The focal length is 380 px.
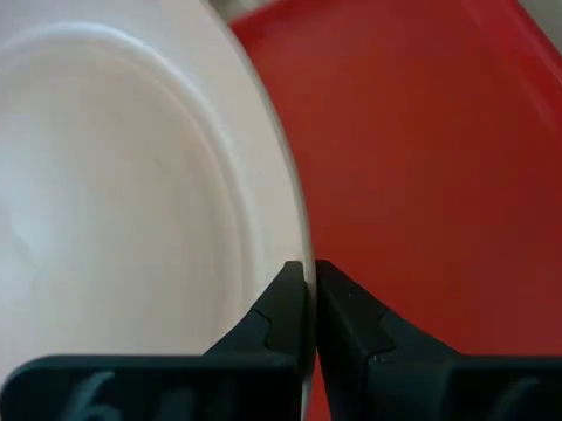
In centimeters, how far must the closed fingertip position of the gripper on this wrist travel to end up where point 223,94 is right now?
6.7

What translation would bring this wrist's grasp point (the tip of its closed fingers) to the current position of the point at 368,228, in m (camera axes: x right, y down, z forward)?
(0.058, -0.006, 0.182)

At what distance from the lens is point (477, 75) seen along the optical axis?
297 mm

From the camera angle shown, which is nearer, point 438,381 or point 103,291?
point 438,381

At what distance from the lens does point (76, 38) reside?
150mm

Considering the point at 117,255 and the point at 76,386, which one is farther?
the point at 117,255

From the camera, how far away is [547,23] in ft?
0.955

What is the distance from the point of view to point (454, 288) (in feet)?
0.853

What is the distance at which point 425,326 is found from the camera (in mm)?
259

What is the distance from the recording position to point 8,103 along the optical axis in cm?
16.2

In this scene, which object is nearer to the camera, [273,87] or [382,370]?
[382,370]

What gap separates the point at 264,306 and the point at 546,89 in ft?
0.954

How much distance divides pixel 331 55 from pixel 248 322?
1.071 ft

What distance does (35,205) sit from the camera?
0.157m

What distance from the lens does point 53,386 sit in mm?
35

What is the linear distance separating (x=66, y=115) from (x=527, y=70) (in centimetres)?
30.3

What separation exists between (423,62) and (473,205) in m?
0.128

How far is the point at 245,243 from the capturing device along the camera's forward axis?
131 mm

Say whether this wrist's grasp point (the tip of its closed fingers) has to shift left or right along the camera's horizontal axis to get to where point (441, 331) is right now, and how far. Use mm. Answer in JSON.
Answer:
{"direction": "right", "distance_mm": 100}

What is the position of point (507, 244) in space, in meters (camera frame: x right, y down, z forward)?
(0.154, 0.024, 0.257)

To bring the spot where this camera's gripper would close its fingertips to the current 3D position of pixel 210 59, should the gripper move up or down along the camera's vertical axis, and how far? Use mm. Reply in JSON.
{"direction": "up", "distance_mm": 70}

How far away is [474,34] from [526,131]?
94 mm

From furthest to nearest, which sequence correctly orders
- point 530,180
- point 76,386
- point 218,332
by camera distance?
point 530,180 → point 218,332 → point 76,386

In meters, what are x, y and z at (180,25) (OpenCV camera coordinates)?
(-0.034, -0.062, 0.127)

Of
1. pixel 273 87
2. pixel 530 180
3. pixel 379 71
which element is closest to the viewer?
pixel 530 180

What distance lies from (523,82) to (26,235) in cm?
33.1

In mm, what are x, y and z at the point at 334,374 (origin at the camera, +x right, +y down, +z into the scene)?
(11, 34, 78)
